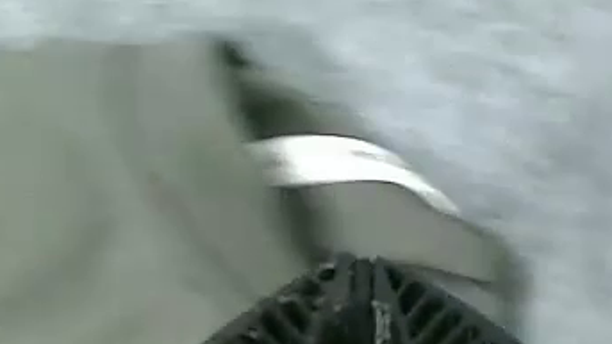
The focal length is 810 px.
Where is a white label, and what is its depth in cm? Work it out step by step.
Pixel: (300, 161)
Edges: (255, 151), (425, 180)
Apparent size = √((425 - 255)² + (180 - 151)²) = 172 px
True size ≈ 3.7 cm
Depth = focal length × true size / apparent size = 810 × 3.7 / 172 = 17.4 cm
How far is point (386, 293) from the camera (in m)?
0.120
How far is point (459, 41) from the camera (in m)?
0.176
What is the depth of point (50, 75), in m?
0.169
